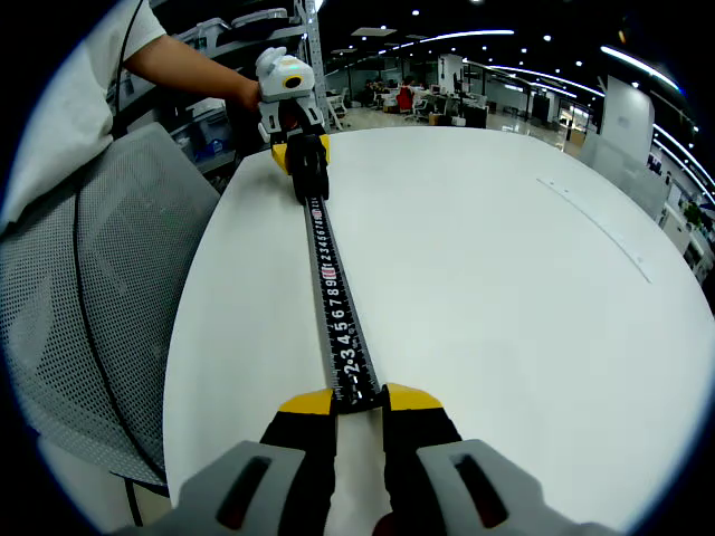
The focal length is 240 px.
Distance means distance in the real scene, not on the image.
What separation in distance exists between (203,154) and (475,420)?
144.0cm

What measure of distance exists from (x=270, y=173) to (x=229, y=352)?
1.194 feet

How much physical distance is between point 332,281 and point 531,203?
0.31 metres

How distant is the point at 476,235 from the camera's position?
0.728ft

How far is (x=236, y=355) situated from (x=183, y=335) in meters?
0.07

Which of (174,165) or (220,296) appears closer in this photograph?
(220,296)

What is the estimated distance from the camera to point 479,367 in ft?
0.42

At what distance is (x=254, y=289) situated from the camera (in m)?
0.19

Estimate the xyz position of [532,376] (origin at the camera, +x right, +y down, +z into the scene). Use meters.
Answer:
(0.115, 0.067, 0.117)

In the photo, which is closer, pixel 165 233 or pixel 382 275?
pixel 382 275

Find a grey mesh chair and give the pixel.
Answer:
(79, 303)

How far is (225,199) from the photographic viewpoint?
1.127 feet

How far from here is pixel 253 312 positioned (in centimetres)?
17.4

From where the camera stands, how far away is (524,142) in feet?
1.94

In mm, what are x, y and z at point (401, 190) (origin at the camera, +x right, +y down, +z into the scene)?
(54, -114, 297)

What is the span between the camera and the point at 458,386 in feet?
0.41

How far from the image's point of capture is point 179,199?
25.8cm

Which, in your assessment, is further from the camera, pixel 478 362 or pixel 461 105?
pixel 461 105
